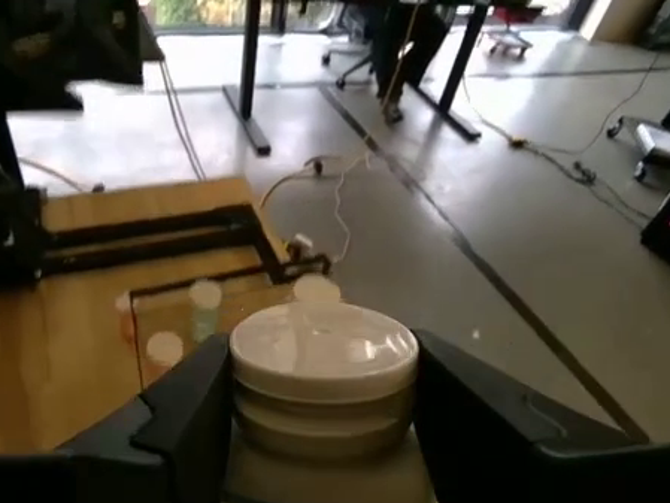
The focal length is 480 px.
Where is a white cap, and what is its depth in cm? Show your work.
Position in the image: (321, 351)
Edges: (233, 352), (417, 352)
Size in pixels = 417 − 233 = 184 px
True size ≈ 3.6 cm
Depth = focal length × true size / size in pixels = 480 × 3.6 / 184 = 9.4 cm
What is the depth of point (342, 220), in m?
2.22
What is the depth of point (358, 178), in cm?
247.6
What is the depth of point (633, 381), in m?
1.74
